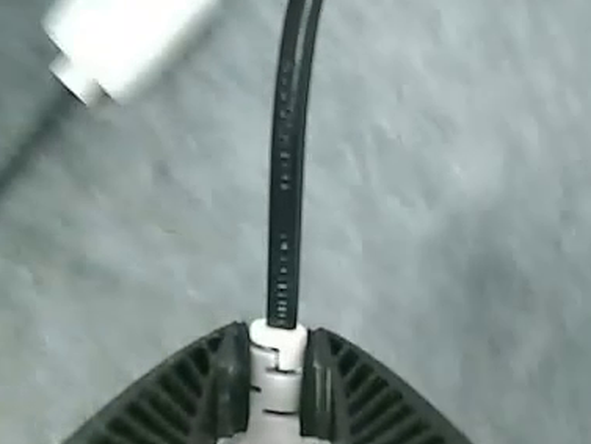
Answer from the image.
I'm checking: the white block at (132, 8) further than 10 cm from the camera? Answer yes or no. yes
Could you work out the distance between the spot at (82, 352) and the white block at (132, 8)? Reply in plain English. Measured in 3D, the distance from the spot at (82, 352) to the white block at (132, 8) is 11.5 cm.
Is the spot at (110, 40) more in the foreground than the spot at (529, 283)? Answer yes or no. yes
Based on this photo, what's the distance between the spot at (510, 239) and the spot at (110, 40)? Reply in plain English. Taking depth into account, the spot at (510, 239) and the spot at (110, 40) are 15.6 cm apart.
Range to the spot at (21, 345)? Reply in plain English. The spot at (21, 345) sits 24.0 cm from the camera.
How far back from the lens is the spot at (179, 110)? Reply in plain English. The distance between the lens and the spot at (179, 110) is 24.8 cm.
